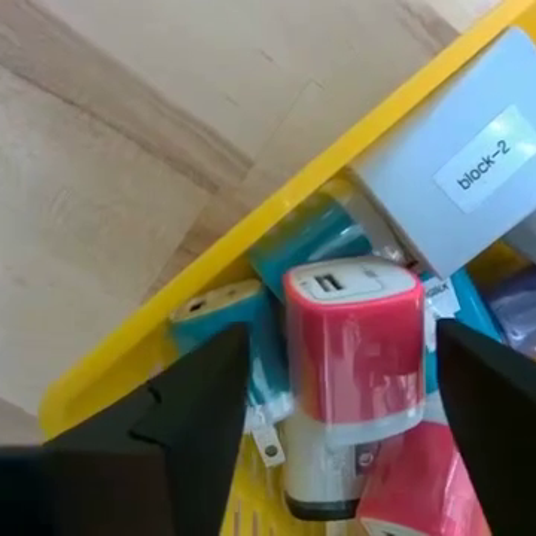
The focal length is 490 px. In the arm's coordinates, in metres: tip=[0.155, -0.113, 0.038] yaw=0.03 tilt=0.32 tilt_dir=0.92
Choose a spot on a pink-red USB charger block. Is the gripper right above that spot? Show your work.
Pink-red USB charger block: pixel (346, 343)
Spot straight below the gripper: (353, 345)
Gap right in the image ≈ -0.007 m
Gap up in the image ≈ 0.005 m
Image right, in the arm's axes = (cos(yaw), sin(yaw)) = (cos(0.03), sin(0.03)) = (1.000, 0.030)
Image up, in the arm's axes = (-sin(yaw), cos(yaw)) = (-0.030, 1.000)
Move = gap right × image right + gap up × image up = -0.007 × (1.000, 0.030) + 0.005 × (-0.030, 1.000) = (-0.007, 0.005) m
New position = tip + move = (0.155, -0.113) + (-0.007, 0.005) = (0.148, -0.108) m
Length of the move = √((-0.007)² + 0.005²) = 0.009 m
Lined up (within 0.02 m)? 0.009 < 0.02, so yes
